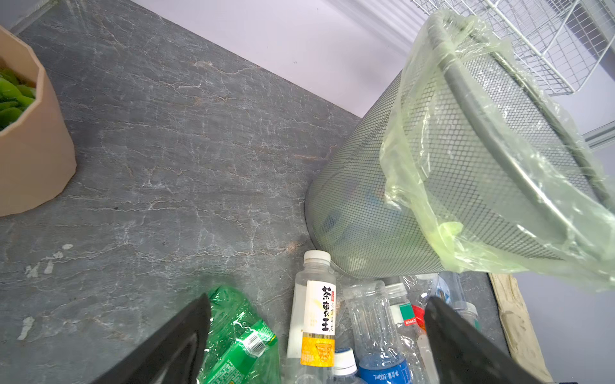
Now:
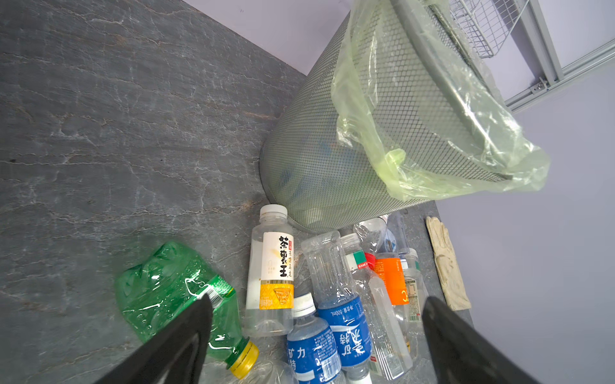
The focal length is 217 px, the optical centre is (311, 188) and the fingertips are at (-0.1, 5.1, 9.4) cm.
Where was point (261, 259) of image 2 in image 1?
[303, 308]
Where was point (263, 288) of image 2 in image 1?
[305, 341]
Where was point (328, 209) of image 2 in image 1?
[373, 260]
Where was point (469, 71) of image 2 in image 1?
[542, 156]
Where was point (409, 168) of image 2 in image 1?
[467, 240]
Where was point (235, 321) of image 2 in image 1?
[276, 369]
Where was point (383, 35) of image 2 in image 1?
[436, 107]
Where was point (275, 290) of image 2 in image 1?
[316, 345]
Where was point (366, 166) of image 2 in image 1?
[416, 228]
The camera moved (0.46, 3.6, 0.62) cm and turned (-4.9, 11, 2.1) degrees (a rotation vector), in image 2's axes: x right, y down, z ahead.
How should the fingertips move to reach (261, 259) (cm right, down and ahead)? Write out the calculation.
Same point in image 1: (303, 308)
Lens distortion: small, but non-square pixels can throw off triangulation
Depth by eye ≈ 27.2 cm
Right of the camera ≈ -6.3 cm
Down from the camera ≈ 8.3 cm
Offset = (right, down, depth) - fingertips = (-6.3, 8.3, 27.2) - (-0.1, 5.1, 9.4) = (-6.2, 3.2, 17.8) cm
Would the fingertips close on that exact spot? no
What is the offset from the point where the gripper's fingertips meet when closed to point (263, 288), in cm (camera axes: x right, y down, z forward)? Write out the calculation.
Same point in image 1: (305, 341)
Lens distortion: small, but non-square pixels can throw off triangulation
Depth by eye ≈ 25.5 cm
Right of the camera ≈ -5.6 cm
Down from the camera ≈ 11.0 cm
Offset = (right, down, depth) - fingertips = (-5.6, 11.0, 25.5) - (-0.1, 5.1, 9.4) = (-5.5, 5.9, 16.1) cm
Would the fingertips close on that exact spot? no
